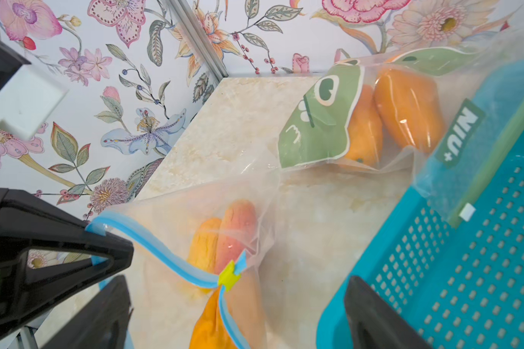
Input: how far forward must the claw go to be level with the teal perforated basket near (500, 287)
Report lengths in centimeters. Digits only.
Output: 10.3
Input: quick check: the teal perforated basket near (500, 287) left or right of the tool tip
Output: right
Input: What's the left-right, up-down, front-back correction to get the jaws on the smooth orange oval mango near (406, 93), in centimeters? Digits only. Count left and down and forward as positive.
Output: (-18.9, -1.1, 22.8)
